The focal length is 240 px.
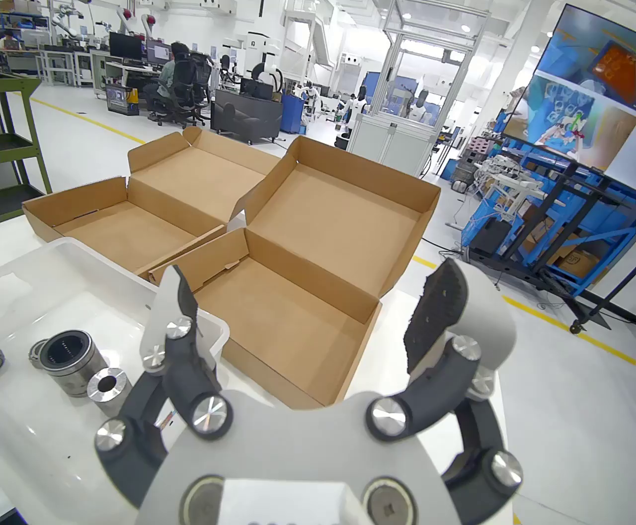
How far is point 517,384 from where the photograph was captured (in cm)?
112.0

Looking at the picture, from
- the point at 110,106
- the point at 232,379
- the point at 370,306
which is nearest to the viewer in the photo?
the point at 232,379

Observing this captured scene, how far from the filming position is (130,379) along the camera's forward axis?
298mm

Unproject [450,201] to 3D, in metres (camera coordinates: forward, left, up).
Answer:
(3.463, -2.097, 0.756)

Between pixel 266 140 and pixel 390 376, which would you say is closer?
pixel 390 376

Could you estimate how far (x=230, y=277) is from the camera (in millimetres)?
465

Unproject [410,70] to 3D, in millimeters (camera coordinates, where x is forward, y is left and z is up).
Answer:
(2524, -1125, 2018)

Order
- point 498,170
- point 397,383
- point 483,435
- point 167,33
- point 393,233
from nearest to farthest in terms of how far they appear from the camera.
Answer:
point 483,435 → point 397,383 → point 393,233 → point 498,170 → point 167,33

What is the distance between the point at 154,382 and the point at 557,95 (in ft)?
9.352

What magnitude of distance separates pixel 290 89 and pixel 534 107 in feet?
12.441

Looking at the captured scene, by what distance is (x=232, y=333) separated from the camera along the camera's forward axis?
1.238 feet

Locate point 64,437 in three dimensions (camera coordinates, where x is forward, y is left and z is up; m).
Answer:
(0.231, 0.268, -0.204)

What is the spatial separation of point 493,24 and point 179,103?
5.207 meters

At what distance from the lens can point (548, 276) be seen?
1.789m

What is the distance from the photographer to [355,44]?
4.902m

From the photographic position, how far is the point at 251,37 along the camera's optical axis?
2.943 meters

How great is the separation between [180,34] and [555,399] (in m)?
7.992

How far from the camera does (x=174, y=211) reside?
0.542 metres

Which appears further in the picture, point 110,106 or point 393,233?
point 110,106

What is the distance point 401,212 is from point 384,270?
13.3 cm

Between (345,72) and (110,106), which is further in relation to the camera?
(345,72)

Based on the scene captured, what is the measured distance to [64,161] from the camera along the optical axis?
179.8 cm

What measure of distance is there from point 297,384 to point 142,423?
0.999 ft
